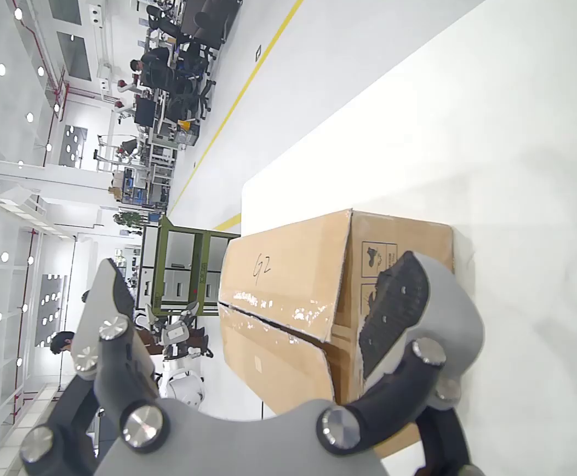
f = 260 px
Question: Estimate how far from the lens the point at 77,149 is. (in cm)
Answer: It's roughly 529.0 cm from the lens.

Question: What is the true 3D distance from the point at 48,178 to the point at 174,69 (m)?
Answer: The distance is about 3.233 m.

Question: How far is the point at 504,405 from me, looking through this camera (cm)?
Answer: About 26.4 cm.

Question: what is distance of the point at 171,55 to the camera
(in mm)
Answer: It's about 3984 mm away.

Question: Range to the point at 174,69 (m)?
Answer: Close to 4.085 m.

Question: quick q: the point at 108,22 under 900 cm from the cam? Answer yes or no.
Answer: yes

